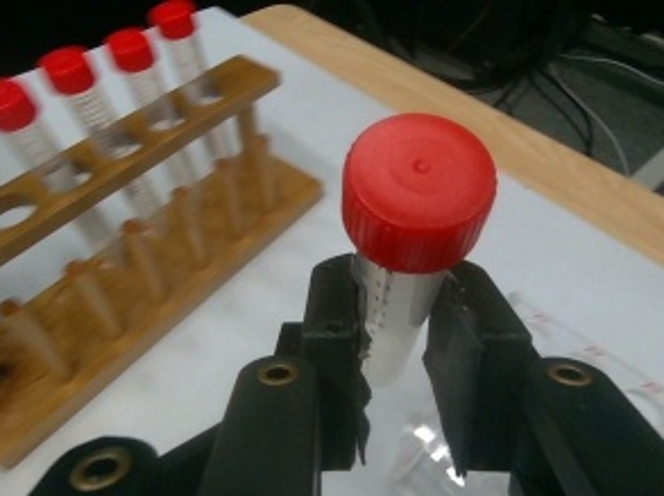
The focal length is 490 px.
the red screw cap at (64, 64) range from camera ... 21 centimeters
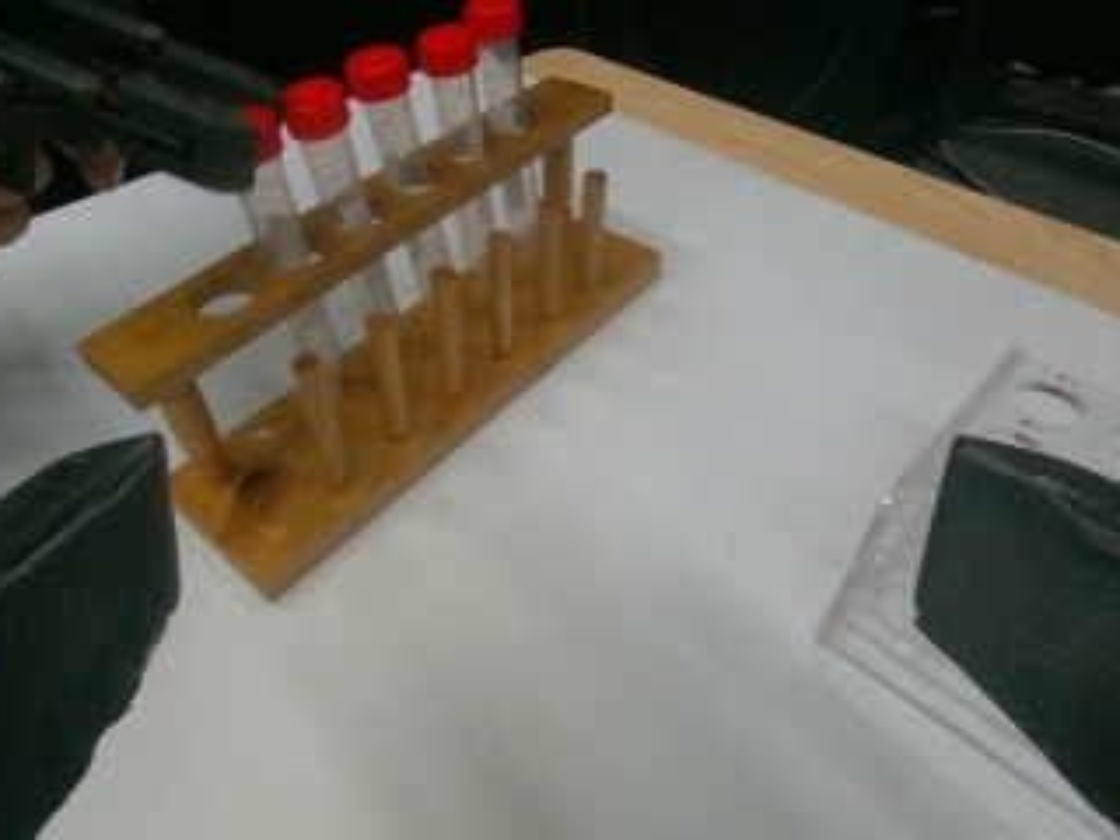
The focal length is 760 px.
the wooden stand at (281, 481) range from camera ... 28 centimeters
